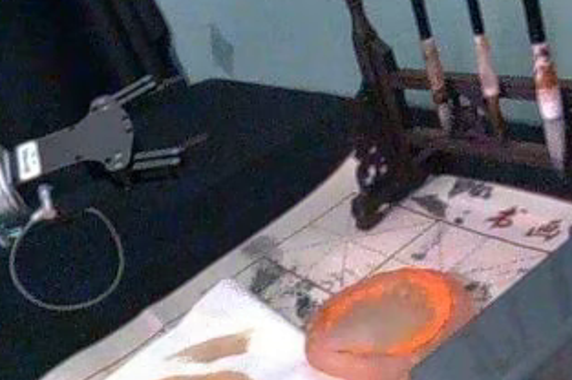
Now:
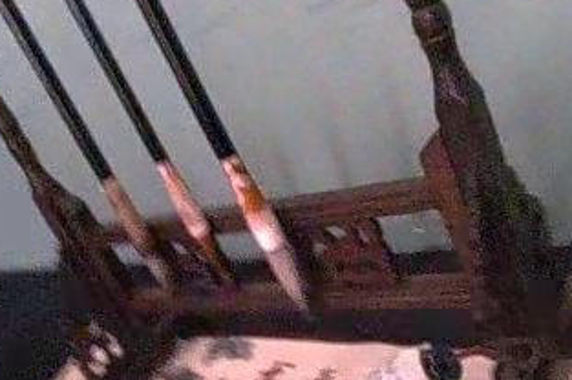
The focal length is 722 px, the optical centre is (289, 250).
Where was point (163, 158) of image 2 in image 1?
[481, 31]
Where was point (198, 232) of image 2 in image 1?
[490, 93]
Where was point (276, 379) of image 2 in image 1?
[511, 218]
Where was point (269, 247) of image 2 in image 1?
[549, 117]
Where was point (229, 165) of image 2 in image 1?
[538, 47]
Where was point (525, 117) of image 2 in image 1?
out of view
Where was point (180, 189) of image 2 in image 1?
[487, 57]
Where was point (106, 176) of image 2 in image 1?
[427, 35]
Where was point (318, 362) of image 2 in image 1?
[548, 213]
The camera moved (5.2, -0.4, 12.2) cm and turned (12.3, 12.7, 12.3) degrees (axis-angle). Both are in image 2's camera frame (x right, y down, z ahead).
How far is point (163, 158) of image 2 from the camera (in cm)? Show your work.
In image 1: (481, 31)
Lens distortion: small
Corrected for the turn = (481, 31) rotated by (-12.3, -12.7, -12.3) degrees = (282, 179)
Parallax in x = 282 - 163 = 119 px
Pixels from centre = 282 - 289 = -7 px
Depth = (focal length * move right - pixels from centre * move ahead) / parallax = (722 * 5.2 - (-7) * 12.2) / 119 = (3754.4 - (-85.4)) / 119 = 3839.8 / 119 = 32.3 cm
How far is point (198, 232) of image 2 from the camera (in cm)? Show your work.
In image 1: (490, 93)
Lens distortion: small
Corrected for the turn = (490, 93) rotated by (-12.3, -12.7, -12.3) degrees = (303, 232)
Parallax in x = 303 - 198 = 105 px
Pixels from centre = 303 - 289 = 14 px
Depth = (focal length * move right - pixels from centre * move ahead) / parallax = (722 * 5.2 - 14 * 12.2) / 105 = (3754.4 - 170.8) / 105 = 3583.6 / 105 = 34.1 cm
